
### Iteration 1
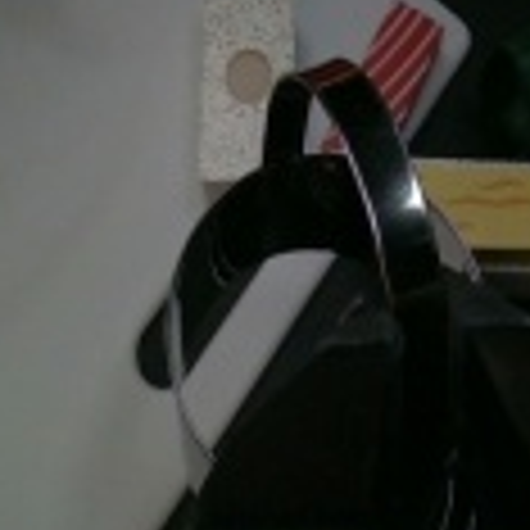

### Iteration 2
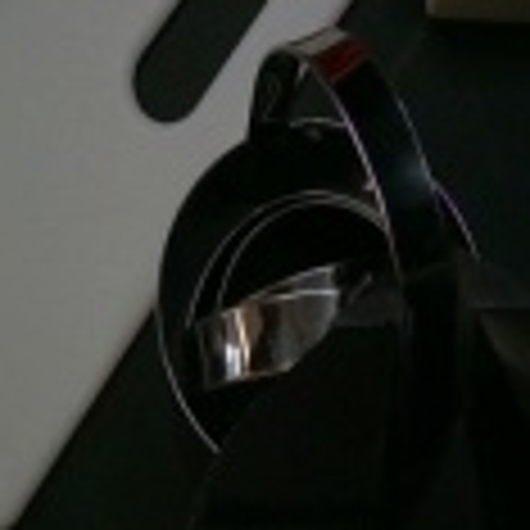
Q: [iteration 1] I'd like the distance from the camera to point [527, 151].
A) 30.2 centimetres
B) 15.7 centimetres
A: A
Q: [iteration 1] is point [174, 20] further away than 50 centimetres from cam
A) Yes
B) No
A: B
